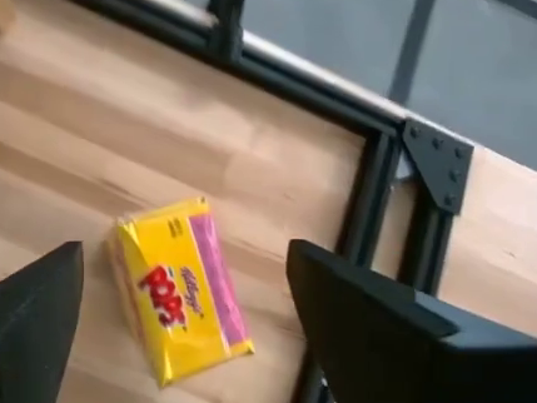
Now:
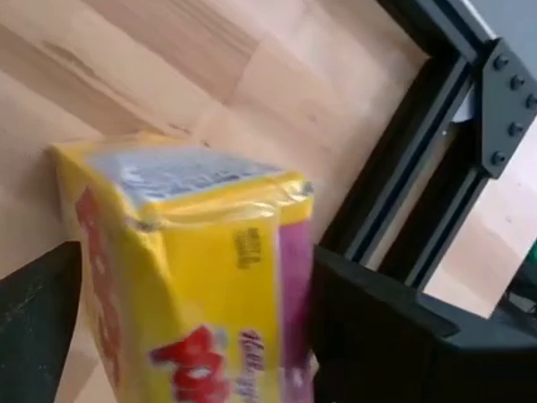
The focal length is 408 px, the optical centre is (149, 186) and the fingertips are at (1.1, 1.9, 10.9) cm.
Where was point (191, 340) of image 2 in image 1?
[155, 273]
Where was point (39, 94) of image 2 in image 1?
[95, 209]
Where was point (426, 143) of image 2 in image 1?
[379, 197]
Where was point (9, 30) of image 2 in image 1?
[76, 176]
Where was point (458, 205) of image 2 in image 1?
[434, 241]
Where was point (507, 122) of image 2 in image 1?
[446, 171]
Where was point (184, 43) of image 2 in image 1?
[180, 164]
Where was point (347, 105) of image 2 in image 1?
[310, 182]
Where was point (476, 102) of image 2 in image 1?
[411, 161]
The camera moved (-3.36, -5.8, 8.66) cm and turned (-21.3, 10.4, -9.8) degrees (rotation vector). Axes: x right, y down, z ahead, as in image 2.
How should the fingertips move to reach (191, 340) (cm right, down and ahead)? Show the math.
Same point in image 1: (155, 273)
Lens distortion: small
Without the rotation = (155, 273) rotated by (21.3, -10.4, 9.8) degrees = (78, 113)
Disparity in y = 113 − 340 = -227 px
Pixels from centre = 113 − 186 = -73 px
Depth = (focal length × move down − pixels from centre × move ahead) ÷ disparity = (408 × (-5.8) − (-73) × 8.66) ÷ (-227) = (-2366.4 − (-632.18)) ÷ (-227) = -1734.22 ÷ (-227) = 7.6 cm
Right of the camera = (x − centre x) × depth ÷ focal length = (191 − 149) × 7.6 ÷ 408 = 0.8 cm
Down from the camera = (y − centre y) × depth ÷ focal length = (340 − 186) × 7.6 ÷ 408 = 2.9 cm
Offset = (right, down, depth) − fingertips = (0.8, 2.9, 7.6) − (1.1, 1.9, 10.9) = (-0.3, 1.0, -3.3) cm
Between the fingers? maybe
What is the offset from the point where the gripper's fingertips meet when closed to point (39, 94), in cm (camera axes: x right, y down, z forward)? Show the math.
Same point in image 1: (95, 209)
Lens distortion: small
Without the rotation = (95, 209) rotated by (21.3, -10.4, 9.8) degrees = (21, 33)
Disparity in y = 33 − 94 = -61 px
Pixels from centre = 33 − 186 = -153 px
Depth = (focal length × move down − pixels from centre × move ahead) ÷ disparity = (408 × (-5.8) − (-153) × 8.66) ÷ (-61) = (-2366.4 − (-1324.98)) ÷ (-61) = -1041.42 ÷ (-61) = 17.1 cm
Right of the camera = (x − centre x) × depth ÷ focal length = (39 − 149) × 17.1 ÷ 408 = -4.6 cm
Down from the camera = (y − centre y) × depth ÷ focal length = (94 − 186) × 17.1 ÷ 408 = -3.9 cm
Offset = (right, down, depth) − fingertips = (-4.6, -3.9, 17.1) − (1.1, 1.9, 10.9) = (-5.7, -5.8, 6.2) cm
Between the fingers? no
